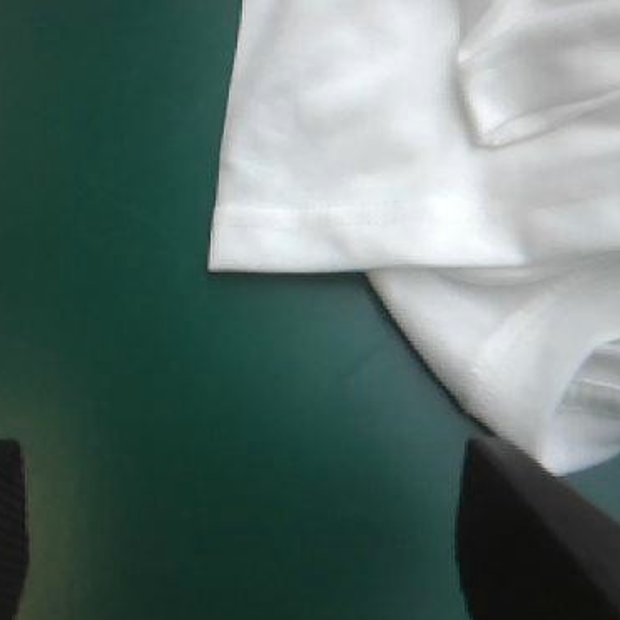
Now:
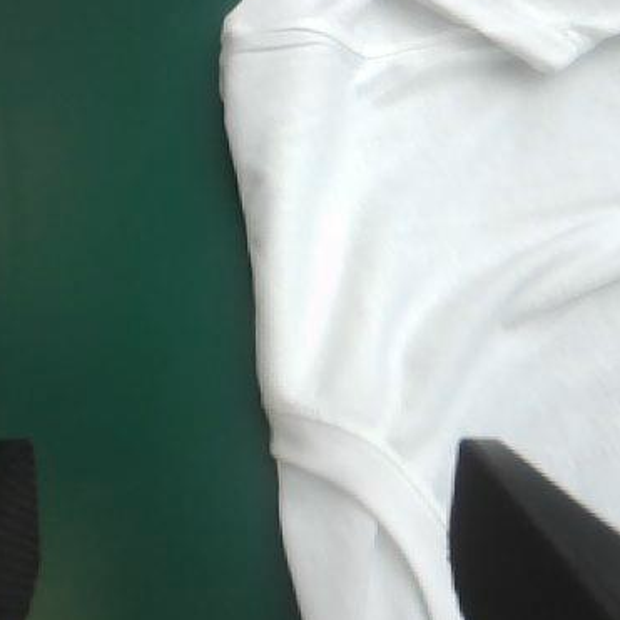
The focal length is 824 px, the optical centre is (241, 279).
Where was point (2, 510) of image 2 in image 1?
on the gripper
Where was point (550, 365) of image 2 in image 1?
out of view
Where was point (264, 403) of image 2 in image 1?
out of view
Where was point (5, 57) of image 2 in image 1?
out of view
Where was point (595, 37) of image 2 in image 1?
out of view
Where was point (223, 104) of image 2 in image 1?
out of view
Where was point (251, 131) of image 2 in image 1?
out of view
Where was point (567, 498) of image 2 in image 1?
on the gripper
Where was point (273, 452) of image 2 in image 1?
out of view
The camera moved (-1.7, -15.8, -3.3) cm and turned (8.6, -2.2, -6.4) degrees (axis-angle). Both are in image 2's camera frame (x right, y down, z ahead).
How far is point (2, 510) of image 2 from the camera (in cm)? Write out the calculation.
Same point in image 1: it moves with the camera, so can't triangulate
Estimated depth ≈ 10.4 cm
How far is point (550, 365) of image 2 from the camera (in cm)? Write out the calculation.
Same point in image 1: out of view, so can't triangulate
Estimated depth ≈ 32.1 cm
